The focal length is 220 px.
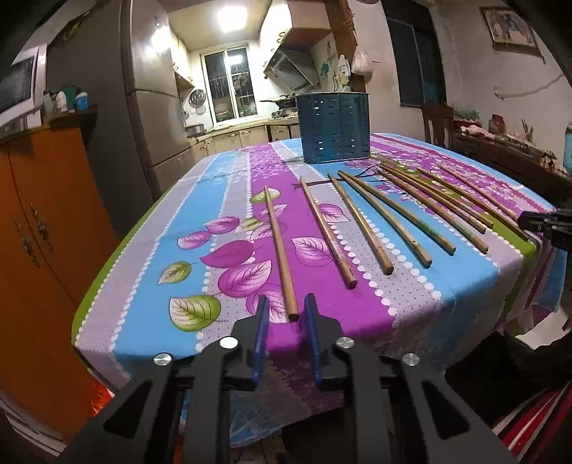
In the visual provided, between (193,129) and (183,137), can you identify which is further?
(193,129)

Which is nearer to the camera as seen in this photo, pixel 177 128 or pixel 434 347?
pixel 434 347

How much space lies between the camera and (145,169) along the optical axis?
72.9cm

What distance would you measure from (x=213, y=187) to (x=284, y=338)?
0.324 m

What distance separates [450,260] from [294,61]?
254.5 cm

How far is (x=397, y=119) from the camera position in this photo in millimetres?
1448

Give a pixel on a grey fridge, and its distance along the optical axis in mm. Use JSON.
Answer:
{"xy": [150, 106], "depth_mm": 675}

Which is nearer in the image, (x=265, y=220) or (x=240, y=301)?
(x=240, y=301)

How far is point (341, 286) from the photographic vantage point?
0.466 ft

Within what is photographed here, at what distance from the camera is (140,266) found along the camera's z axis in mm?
197

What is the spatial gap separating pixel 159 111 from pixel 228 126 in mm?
2434

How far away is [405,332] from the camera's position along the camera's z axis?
0.370 feet

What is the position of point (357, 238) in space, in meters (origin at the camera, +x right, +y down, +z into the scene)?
(0.063, -0.004, 0.185)

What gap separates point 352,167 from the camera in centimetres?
35.9

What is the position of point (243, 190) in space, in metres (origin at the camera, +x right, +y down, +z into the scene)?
(-0.065, -0.082, 0.332)

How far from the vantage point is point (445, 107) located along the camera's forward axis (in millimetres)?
1356

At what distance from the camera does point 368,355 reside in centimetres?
6.5

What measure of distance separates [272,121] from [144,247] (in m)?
2.354

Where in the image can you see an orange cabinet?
[43,213]

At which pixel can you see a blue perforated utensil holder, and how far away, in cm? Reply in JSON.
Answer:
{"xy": [334, 127], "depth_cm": 36.8}
